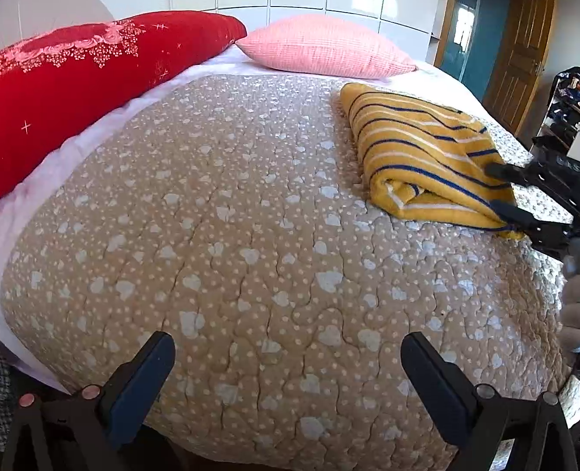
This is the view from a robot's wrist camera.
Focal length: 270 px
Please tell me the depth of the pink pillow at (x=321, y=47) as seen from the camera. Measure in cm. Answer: 50
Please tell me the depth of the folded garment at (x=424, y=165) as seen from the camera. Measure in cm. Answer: 21
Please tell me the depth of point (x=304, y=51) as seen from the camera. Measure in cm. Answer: 51
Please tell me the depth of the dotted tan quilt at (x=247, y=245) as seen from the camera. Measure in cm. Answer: 20
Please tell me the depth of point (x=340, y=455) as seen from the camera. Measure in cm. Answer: 12
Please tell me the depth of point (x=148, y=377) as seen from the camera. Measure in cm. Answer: 8
